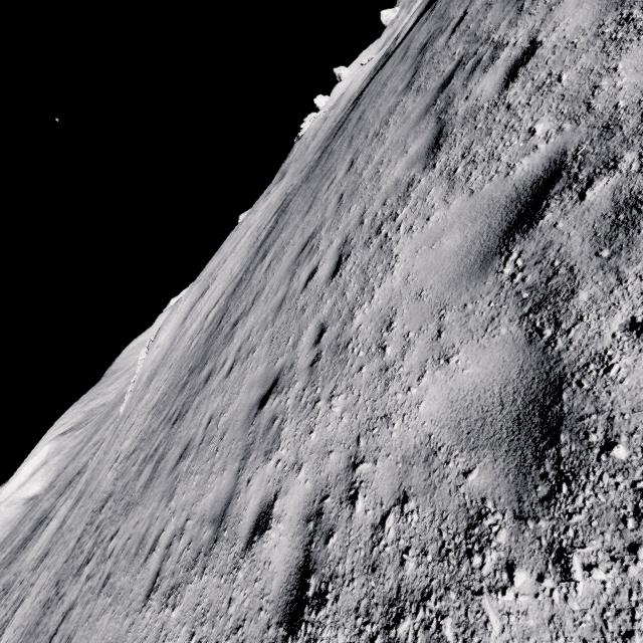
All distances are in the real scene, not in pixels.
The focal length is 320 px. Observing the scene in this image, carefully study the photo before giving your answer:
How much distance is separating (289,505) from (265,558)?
51 cm

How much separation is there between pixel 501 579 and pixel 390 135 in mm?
7120

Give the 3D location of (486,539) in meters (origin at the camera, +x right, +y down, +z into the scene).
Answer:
(0.86, 1.14, 1.68)

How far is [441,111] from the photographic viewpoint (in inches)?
193

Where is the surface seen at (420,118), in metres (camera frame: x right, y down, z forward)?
(1.70, -3.50, 5.54)

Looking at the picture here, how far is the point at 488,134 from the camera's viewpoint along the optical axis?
3504 mm

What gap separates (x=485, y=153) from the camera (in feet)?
11.1

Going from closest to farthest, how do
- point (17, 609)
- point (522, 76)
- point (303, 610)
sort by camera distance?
point (303, 610), point (522, 76), point (17, 609)

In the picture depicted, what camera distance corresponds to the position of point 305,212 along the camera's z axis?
33.0ft

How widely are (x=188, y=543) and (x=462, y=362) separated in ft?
16.1

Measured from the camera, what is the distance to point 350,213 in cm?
616

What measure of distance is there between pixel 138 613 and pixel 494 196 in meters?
7.54

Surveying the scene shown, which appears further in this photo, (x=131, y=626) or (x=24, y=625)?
(x=24, y=625)

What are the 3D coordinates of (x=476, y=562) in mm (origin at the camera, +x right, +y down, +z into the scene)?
(805, 1248, 1668)

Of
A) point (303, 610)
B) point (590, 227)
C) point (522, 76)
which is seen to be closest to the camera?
point (590, 227)

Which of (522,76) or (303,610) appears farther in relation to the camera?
(522,76)

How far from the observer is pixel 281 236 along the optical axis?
38.2 feet

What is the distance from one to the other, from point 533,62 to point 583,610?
4.67 m

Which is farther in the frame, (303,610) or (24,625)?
(24,625)

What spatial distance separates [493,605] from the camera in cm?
153

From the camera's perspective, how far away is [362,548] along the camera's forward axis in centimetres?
227

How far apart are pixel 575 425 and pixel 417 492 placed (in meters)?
1.03

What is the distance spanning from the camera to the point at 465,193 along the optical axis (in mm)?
3322
